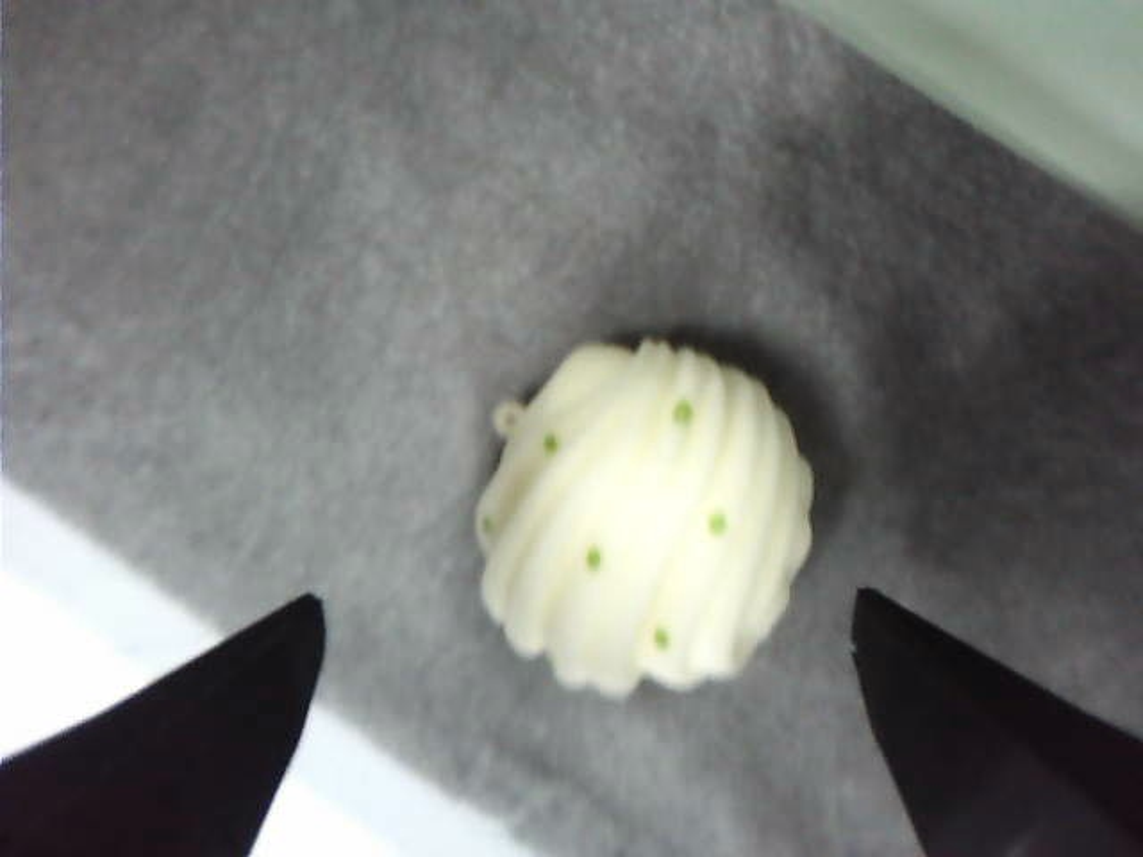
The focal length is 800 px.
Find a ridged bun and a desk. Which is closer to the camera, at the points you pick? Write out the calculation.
Ridged bun: pixel (647, 518), depth ≈ 12.1 cm
Desk: pixel (270, 270), depth ≈ 15.1 cm
Compare the depths: 12.1 < 15.1
Answer: ridged bun
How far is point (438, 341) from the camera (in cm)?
14.8
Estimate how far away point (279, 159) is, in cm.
14.8
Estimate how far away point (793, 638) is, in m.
0.146
